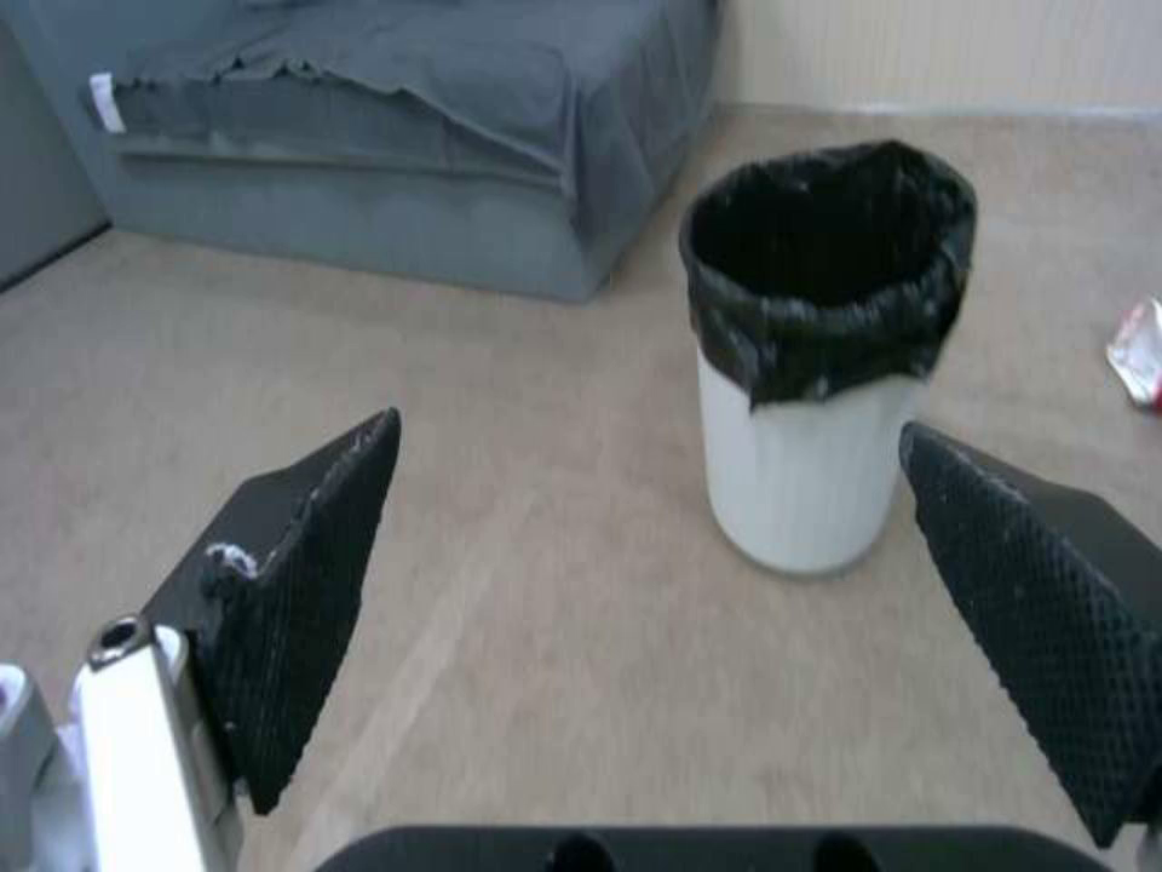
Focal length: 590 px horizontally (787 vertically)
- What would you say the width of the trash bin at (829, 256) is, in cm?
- In reality, the trash bin at (829, 256) is 20.4 cm wide.
